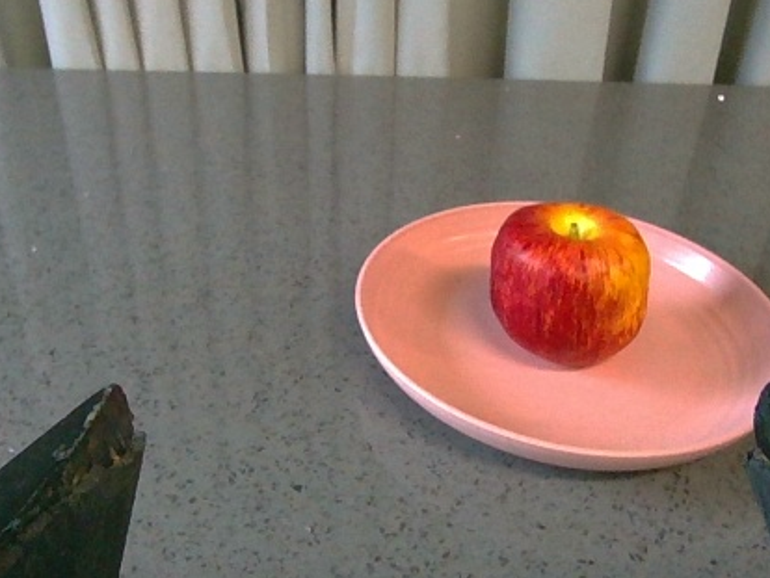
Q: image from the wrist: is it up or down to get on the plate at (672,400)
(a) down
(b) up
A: a
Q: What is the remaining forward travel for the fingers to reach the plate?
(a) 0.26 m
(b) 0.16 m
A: b
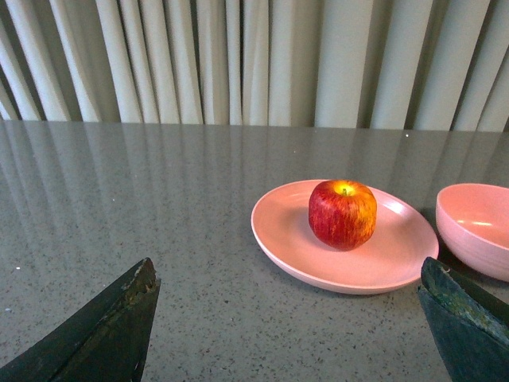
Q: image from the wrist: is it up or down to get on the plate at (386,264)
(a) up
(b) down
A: b
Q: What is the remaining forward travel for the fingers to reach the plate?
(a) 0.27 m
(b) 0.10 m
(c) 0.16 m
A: c
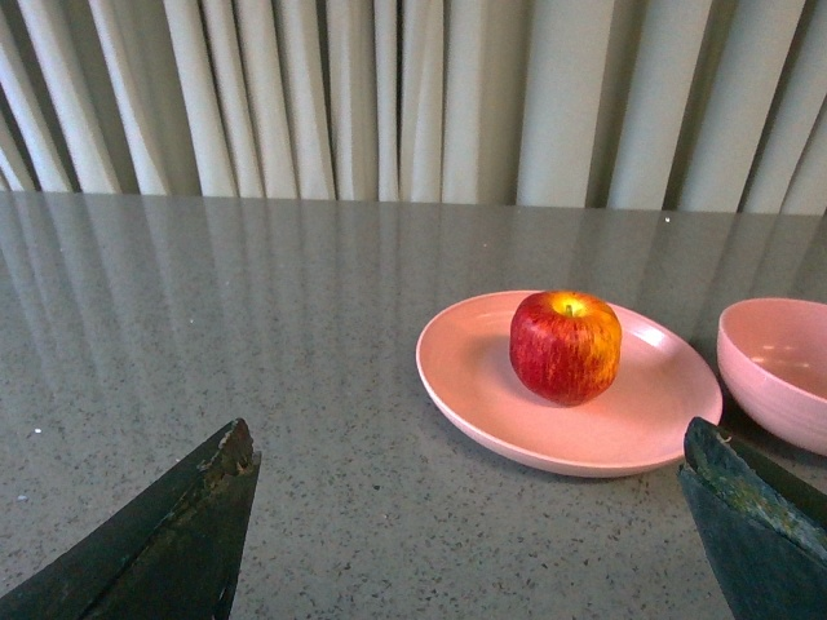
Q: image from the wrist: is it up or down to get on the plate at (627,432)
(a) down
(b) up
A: a
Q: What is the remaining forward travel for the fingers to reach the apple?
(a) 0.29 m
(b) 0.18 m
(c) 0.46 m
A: b
